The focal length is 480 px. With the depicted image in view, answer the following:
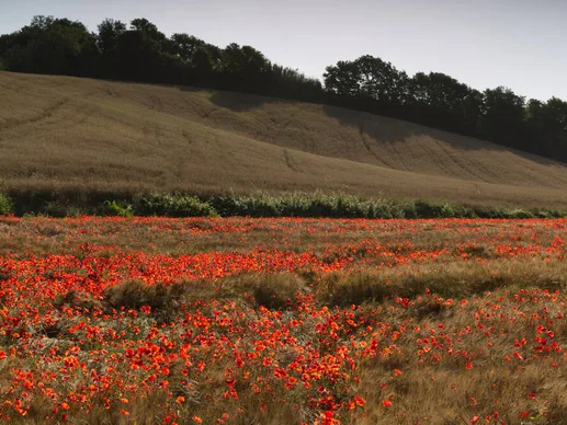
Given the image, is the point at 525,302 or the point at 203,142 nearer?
the point at 525,302

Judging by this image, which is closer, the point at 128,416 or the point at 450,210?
the point at 128,416

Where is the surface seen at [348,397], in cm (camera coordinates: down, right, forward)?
(177, 62, 456)

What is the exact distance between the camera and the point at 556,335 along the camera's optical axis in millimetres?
6308

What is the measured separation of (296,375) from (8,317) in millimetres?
3821

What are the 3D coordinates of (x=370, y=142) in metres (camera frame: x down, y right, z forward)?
(-10.73, 13.36, 72.80)

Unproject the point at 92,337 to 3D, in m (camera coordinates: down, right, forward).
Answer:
(1.61, -2.44, 6.20)

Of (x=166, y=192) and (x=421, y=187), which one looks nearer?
(x=166, y=192)

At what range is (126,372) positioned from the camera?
4611mm

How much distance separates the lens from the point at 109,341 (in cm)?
629

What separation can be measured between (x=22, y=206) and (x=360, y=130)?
6013 cm

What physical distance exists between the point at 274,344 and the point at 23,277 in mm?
6252

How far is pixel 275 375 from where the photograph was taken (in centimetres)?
460

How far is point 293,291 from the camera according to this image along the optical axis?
8.84 meters

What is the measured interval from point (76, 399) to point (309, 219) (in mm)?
20519

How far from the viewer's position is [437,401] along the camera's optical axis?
14.5 ft

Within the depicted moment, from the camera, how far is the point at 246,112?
75331 millimetres

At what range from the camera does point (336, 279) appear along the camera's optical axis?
9.43m

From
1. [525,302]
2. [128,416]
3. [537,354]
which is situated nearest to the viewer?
[128,416]

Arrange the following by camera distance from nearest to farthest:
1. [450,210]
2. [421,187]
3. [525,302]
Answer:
[525,302] < [450,210] < [421,187]

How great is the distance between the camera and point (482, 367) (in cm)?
527

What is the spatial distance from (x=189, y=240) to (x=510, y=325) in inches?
477

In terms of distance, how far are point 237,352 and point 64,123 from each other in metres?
47.0
